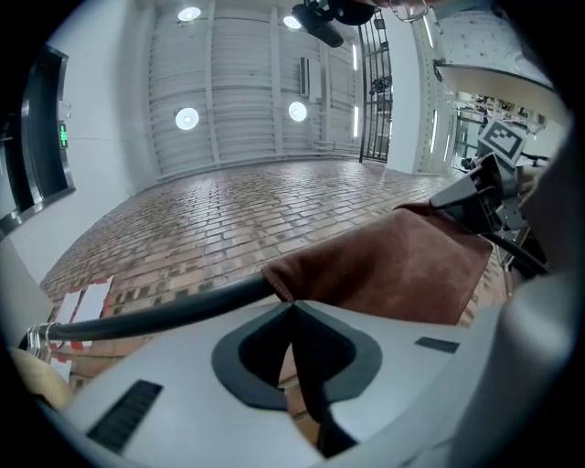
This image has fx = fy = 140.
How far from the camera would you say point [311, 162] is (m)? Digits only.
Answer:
2.92
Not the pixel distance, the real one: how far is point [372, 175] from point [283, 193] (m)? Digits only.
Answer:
1.41
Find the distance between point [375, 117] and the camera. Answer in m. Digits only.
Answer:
2.63
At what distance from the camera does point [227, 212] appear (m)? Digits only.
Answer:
0.73
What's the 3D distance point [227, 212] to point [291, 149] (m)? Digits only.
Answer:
4.32
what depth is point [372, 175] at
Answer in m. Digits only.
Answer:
1.64
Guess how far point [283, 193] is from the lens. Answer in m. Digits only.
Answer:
0.98
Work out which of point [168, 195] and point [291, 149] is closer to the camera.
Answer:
point [168, 195]
